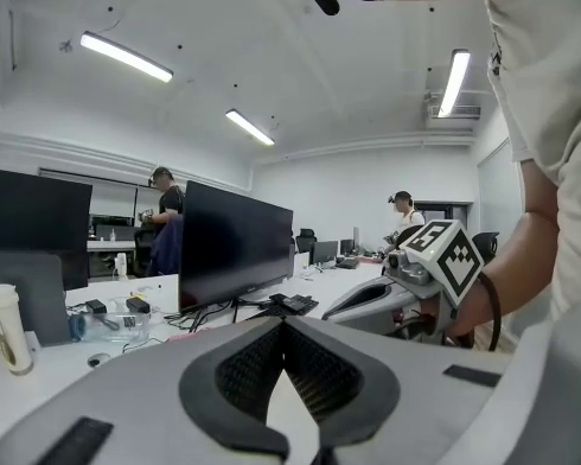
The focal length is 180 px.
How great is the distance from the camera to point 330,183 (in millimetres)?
3681

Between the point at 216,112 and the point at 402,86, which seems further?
the point at 216,112

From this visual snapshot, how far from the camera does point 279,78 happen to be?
2.324 m

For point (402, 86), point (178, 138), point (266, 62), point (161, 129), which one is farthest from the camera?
point (178, 138)

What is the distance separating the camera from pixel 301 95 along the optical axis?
8.861ft

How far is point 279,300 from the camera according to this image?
78.6cm

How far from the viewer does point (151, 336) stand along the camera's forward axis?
16.78 inches

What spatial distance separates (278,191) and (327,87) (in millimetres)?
2438

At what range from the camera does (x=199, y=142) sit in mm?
3362

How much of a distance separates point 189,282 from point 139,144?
3.490m

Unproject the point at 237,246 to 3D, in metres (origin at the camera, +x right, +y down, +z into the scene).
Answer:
(-0.185, 0.049, 0.613)

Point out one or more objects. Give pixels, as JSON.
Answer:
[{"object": "white cup", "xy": [6, 327]}]

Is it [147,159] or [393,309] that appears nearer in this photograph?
[393,309]

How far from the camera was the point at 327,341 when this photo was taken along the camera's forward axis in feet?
0.249

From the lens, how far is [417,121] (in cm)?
282.9

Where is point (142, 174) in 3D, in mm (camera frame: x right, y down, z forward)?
(-2536, -990, 2473)

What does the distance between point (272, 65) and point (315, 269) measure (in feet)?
9.417

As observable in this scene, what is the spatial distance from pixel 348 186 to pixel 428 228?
3.591 m
